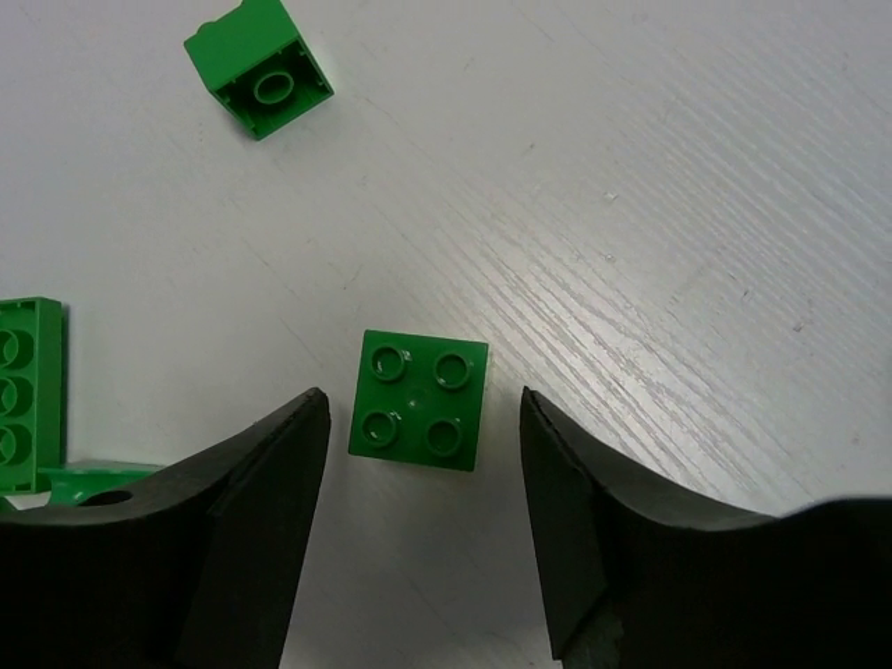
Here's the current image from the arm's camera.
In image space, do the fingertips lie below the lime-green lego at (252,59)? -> Yes.
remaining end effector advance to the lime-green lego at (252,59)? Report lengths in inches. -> Approx. 3.1 inches.
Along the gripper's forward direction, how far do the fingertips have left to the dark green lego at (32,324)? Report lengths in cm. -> Approx. 3.7 centimeters.
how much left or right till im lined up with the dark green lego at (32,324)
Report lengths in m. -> Left by 0.133 meters.
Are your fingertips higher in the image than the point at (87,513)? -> Yes.
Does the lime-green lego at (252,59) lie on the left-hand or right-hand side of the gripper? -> Left.
